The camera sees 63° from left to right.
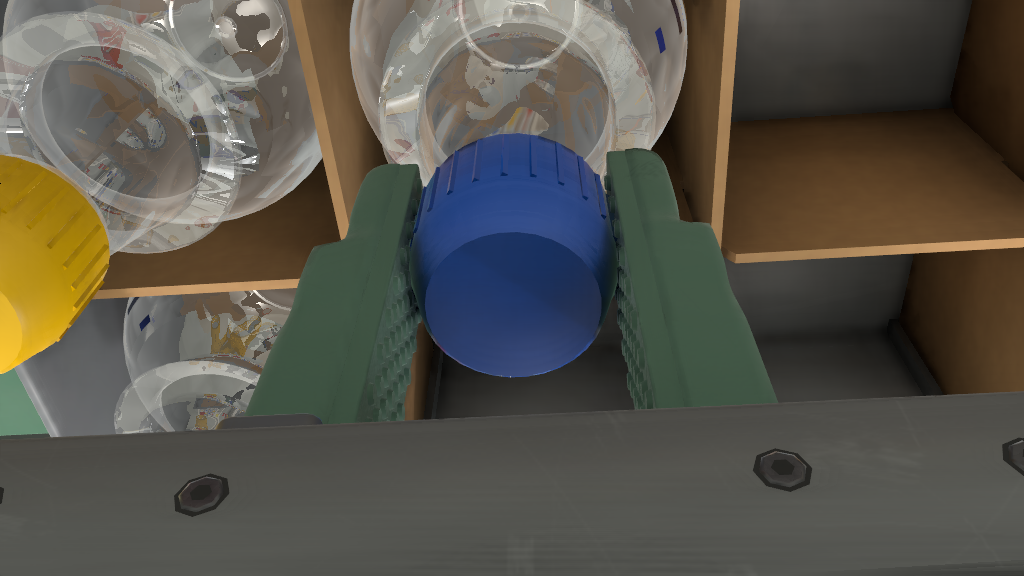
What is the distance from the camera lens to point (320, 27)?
20.9cm

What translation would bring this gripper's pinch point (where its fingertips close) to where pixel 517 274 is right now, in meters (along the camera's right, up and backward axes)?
(0.000, -0.015, 0.035)

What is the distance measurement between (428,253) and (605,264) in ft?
0.092

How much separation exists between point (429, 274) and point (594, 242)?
2.6 centimetres

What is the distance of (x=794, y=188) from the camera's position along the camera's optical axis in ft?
0.848

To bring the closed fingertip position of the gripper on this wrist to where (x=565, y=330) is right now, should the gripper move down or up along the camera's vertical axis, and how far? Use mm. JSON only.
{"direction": "down", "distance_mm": 24}

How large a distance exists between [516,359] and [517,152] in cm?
3.4

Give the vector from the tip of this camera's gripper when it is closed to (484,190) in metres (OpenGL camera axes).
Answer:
(-0.005, -0.002, 0.033)

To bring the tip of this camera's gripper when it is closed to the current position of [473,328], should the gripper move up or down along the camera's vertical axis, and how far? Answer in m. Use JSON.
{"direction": "down", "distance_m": 0.023}

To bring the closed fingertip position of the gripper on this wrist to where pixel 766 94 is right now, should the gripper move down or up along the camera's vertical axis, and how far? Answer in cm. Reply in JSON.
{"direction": "up", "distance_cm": 5.3}

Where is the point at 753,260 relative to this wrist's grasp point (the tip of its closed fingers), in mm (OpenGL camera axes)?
(67, -9, -68)

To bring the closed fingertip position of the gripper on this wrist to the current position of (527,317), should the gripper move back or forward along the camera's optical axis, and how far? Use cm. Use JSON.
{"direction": "back", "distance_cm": 3.0}

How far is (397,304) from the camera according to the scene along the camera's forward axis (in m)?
0.126

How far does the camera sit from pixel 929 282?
32.2 centimetres

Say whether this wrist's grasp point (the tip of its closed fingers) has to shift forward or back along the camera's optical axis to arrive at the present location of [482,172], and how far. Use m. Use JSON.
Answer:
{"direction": "back", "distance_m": 0.029}

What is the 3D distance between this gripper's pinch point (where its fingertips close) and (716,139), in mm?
74

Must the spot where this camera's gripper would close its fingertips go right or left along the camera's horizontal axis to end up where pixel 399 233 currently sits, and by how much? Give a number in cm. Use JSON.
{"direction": "left", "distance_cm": 1.9}

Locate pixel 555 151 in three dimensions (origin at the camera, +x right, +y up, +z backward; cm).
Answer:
(0.7, 2.3, -14.2)

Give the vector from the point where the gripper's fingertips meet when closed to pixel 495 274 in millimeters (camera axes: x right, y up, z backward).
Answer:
(-3, -15, 35)

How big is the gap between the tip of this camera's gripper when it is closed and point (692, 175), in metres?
0.104
